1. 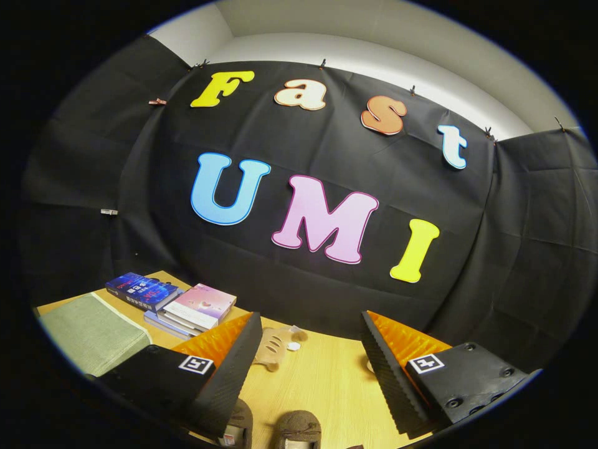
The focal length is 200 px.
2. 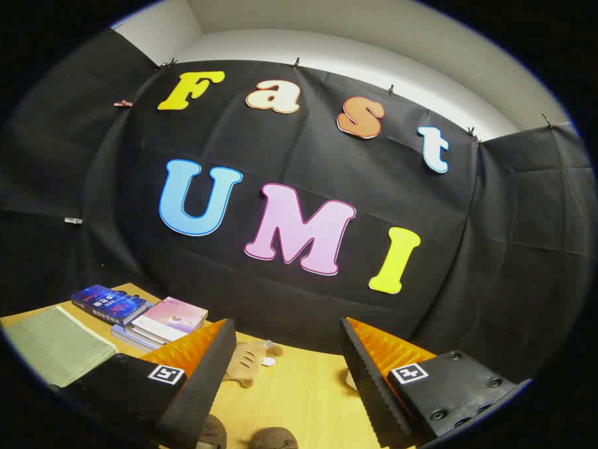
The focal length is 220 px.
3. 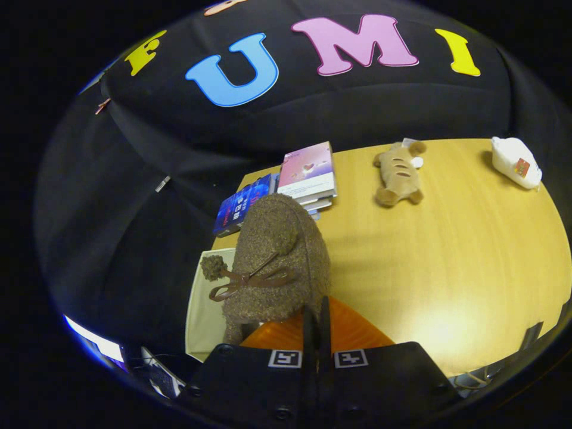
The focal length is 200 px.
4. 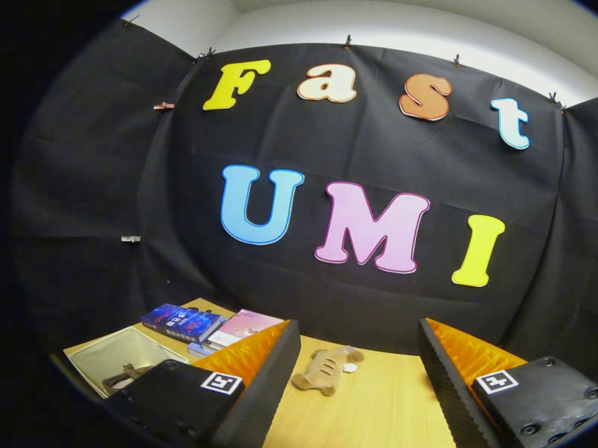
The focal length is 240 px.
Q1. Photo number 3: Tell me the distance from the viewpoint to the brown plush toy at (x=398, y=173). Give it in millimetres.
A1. It's about 411 millimetres away.

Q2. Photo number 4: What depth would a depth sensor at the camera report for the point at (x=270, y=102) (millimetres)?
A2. 867 millimetres, roughly.

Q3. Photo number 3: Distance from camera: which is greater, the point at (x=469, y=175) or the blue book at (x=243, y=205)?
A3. The blue book at (x=243, y=205), it's more distant.

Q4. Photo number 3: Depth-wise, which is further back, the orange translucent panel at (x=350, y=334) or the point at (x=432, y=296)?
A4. That's the point at (x=432, y=296).

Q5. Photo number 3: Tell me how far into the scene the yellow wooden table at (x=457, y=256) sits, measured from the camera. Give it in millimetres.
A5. It's about 270 millimetres away.

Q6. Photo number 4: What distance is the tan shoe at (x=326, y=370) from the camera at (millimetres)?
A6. 524 millimetres or so.

